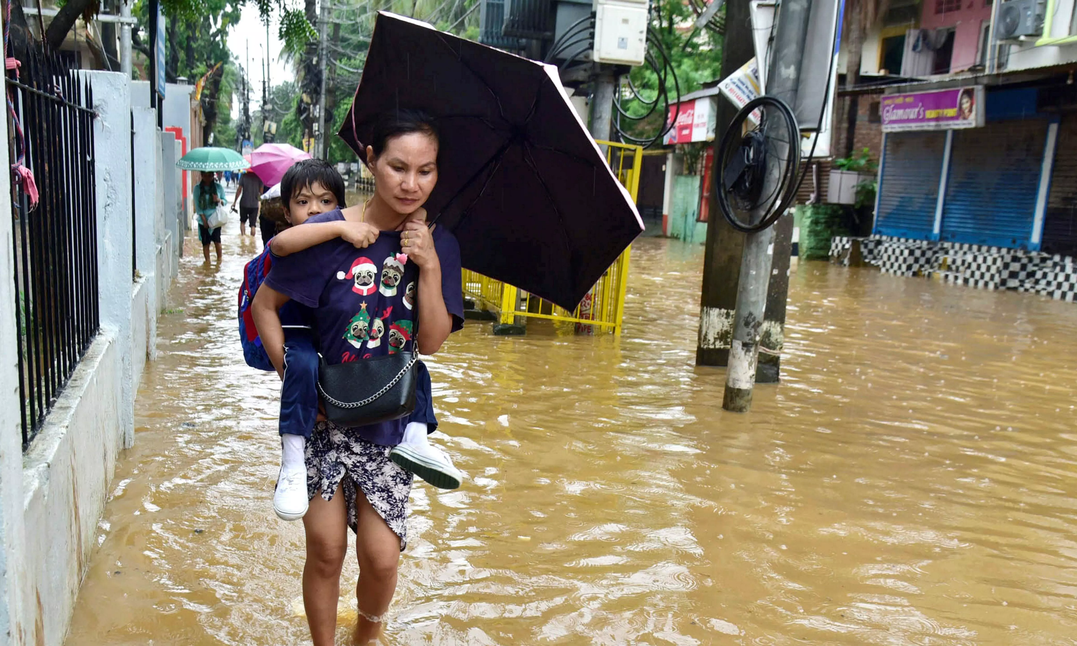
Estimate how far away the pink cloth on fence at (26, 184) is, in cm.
297.1
